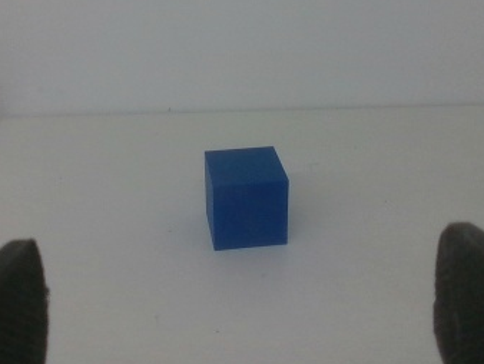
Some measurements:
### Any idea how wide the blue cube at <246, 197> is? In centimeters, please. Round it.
5 centimeters

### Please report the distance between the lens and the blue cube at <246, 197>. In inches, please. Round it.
17 inches

